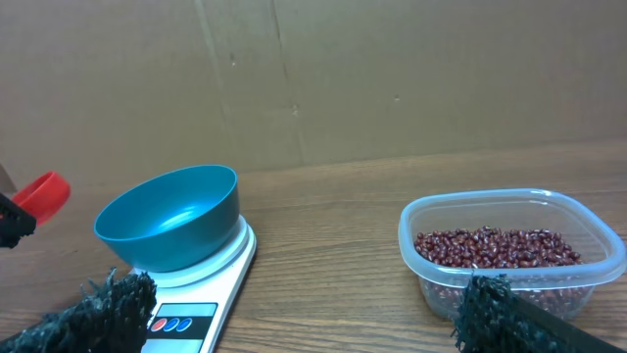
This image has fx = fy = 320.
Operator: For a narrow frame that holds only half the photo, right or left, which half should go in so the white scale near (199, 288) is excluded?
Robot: right
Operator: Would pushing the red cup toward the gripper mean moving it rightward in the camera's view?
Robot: yes
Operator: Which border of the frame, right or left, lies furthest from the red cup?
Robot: right
